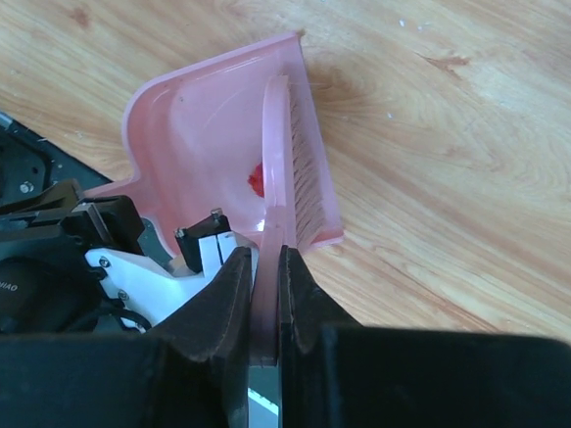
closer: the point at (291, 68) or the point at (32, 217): The point at (32, 217)
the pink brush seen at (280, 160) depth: 18.4 centimetres
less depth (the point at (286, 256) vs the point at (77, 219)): The point at (286, 256)
